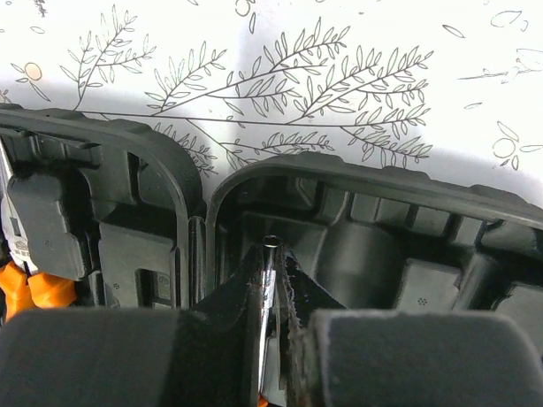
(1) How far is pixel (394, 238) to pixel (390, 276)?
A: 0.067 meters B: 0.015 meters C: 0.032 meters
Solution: B
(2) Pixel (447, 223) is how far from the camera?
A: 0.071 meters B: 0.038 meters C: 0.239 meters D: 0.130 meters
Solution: D
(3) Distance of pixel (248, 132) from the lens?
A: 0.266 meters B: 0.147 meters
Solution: B
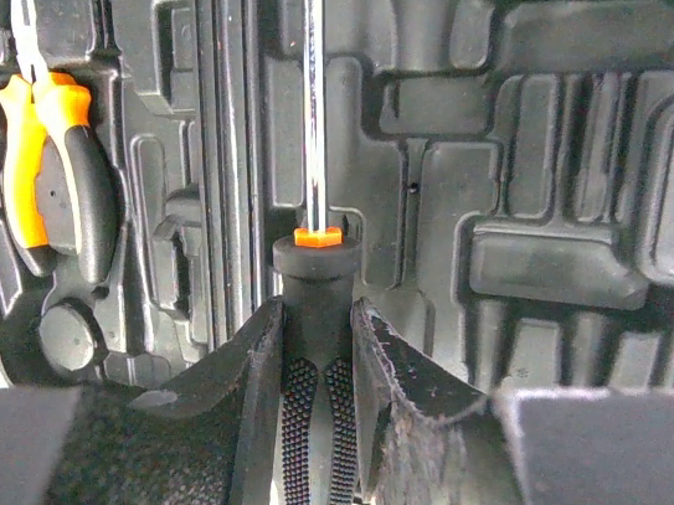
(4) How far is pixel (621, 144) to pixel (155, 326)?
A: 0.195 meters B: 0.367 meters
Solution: A
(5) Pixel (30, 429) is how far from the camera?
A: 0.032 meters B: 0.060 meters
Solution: A
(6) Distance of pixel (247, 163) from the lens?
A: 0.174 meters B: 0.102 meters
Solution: A
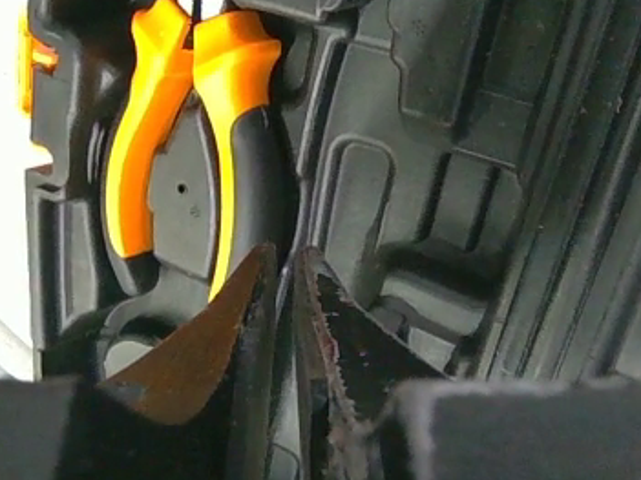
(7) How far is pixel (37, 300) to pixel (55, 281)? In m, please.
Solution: 0.008 meters
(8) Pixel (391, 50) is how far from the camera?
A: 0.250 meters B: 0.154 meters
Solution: B
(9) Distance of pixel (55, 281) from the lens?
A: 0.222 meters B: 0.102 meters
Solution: A
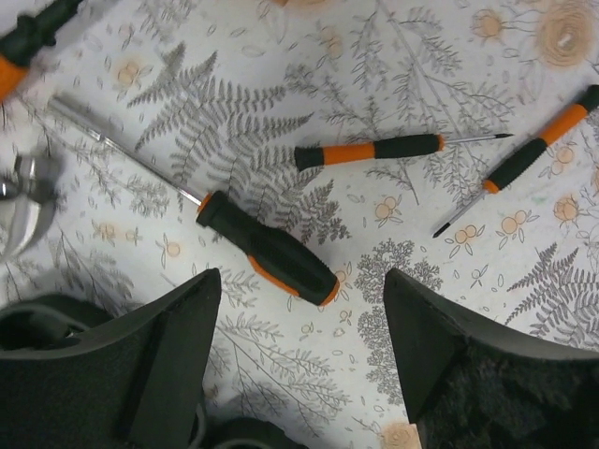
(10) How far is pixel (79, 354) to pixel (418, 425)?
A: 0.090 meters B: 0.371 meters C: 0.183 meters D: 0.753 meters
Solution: A
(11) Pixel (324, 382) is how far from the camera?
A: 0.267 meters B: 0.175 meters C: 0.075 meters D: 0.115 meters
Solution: A
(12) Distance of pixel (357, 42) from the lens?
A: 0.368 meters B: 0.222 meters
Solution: B
